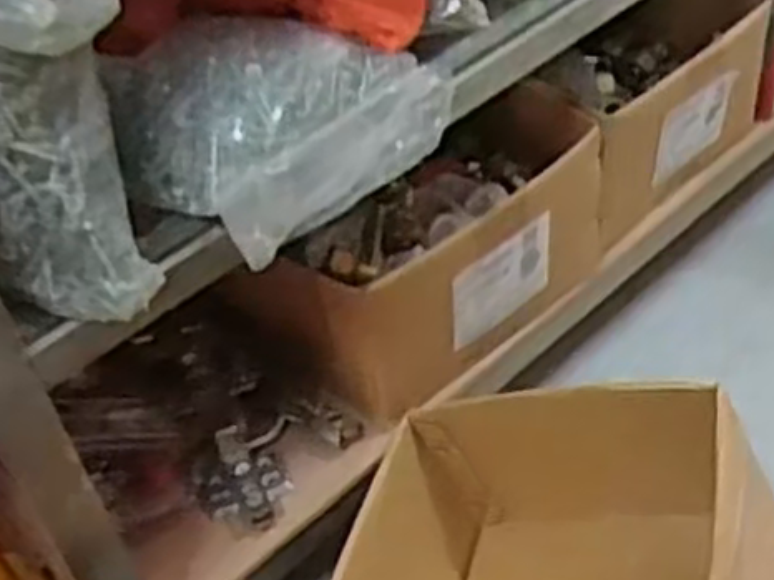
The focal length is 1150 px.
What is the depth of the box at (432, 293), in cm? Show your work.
Edges: (277, 349), (599, 131)
True size: about 26.0 cm
Size in the image = sqrt((599 - 277)^2 + (349 - 131)^2) = 389 px
Depth = focal length * true size / size in the image = 1150 * 26.0 / 389 = 76.9 cm
